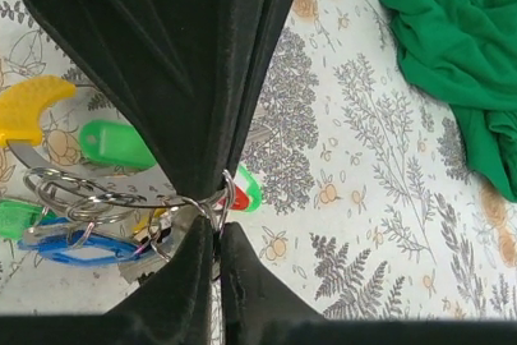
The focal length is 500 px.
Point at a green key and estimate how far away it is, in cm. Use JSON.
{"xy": [115, 143], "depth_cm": 23.3}
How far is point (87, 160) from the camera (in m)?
0.24
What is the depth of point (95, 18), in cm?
13.1
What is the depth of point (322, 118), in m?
0.34
